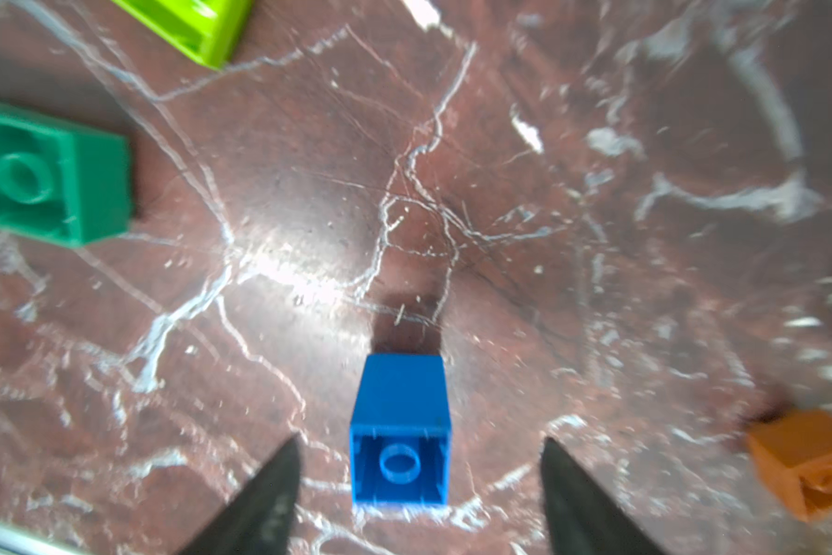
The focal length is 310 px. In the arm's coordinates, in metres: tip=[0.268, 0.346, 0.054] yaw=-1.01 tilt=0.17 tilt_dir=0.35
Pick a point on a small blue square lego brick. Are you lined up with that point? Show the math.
Small blue square lego brick: pixel (401, 430)
Going straight down, the gripper lands at: (420, 443)
Gap right in the image ≈ -0.006 m
Gap up in the image ≈ 0.005 m
Image right, in the arm's axes = (cos(yaw), sin(yaw)) = (cos(-1.01), sin(-1.01)) = (0.532, -0.847)
Image up, in the arm's axes = (-sin(yaw), cos(yaw)) = (0.847, 0.532)
Move = gap right × image right + gap up × image up = -0.006 × (0.532, -0.847) + 0.005 × (0.847, 0.532) = (0.001, 0.008) m
Goal = tip + move = (0.268, 0.346) + (0.001, 0.008) = (0.269, 0.354) m
Length of the move = √(0.001² + 0.008²) = 0.008 m
Lined up (within 0.02 m)? 0.008 < 0.02, so yes
